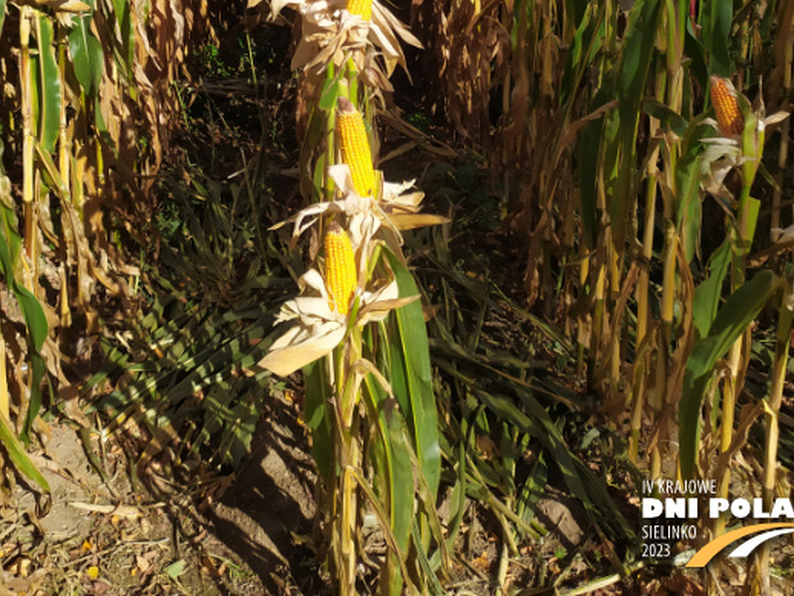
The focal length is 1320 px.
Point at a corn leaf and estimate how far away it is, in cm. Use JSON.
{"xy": [710, 359], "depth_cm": 211.7}
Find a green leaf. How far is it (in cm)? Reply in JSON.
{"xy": [632, 103], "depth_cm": 238.2}
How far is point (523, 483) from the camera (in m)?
2.831
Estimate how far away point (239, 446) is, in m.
2.897
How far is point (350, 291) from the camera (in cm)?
205.1
